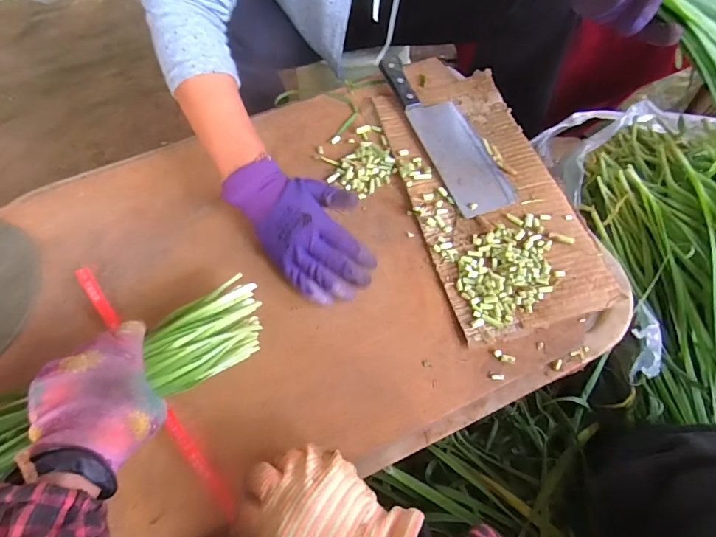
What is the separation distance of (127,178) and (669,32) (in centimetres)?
59.9

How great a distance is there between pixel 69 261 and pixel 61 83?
3.355 ft

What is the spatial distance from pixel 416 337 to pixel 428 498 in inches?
6.22

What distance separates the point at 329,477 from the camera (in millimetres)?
300

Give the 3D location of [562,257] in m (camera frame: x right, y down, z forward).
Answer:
(0.217, -0.011, 0.443)

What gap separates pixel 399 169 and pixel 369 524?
1.222ft

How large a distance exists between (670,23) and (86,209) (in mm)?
641

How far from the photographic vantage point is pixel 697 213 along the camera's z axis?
472 mm

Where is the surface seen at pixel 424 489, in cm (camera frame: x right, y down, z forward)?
(6.6, 22.0, 41.5)

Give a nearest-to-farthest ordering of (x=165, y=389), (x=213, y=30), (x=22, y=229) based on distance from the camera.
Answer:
(x=165, y=389)
(x=213, y=30)
(x=22, y=229)

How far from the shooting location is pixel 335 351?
0.419 metres

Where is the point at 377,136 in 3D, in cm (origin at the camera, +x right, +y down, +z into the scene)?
(2.6, -17.2, 54.0)

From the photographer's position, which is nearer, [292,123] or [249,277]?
[249,277]

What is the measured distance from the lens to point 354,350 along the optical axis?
41.8cm

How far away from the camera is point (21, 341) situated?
0.434m

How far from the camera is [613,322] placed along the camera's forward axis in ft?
1.433

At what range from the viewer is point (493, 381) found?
0.395m

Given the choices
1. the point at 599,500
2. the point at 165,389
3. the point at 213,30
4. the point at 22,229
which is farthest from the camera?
the point at 22,229

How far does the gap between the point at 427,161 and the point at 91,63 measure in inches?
46.80

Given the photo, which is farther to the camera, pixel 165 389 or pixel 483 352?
pixel 483 352

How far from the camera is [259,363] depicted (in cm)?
40.9

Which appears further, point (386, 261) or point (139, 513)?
point (386, 261)

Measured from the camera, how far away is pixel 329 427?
1.287 ft
